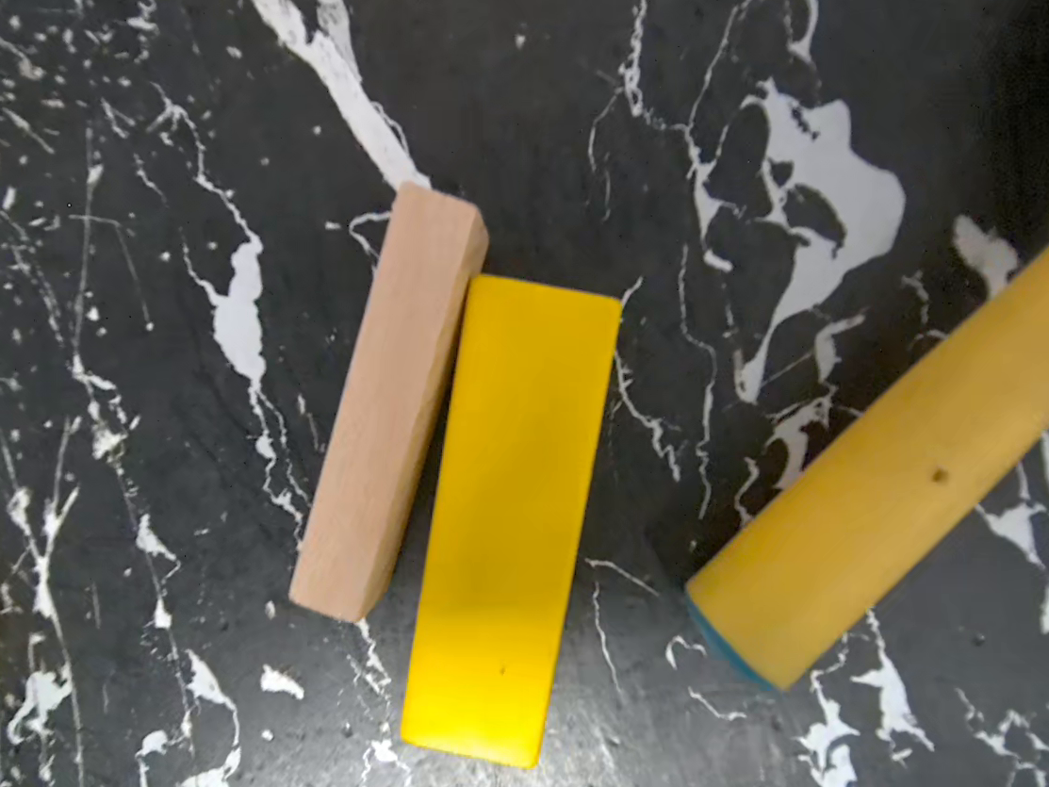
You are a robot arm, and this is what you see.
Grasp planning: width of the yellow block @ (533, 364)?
29 millimeters
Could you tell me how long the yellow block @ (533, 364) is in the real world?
90 millimeters
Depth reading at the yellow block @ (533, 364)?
120 millimeters
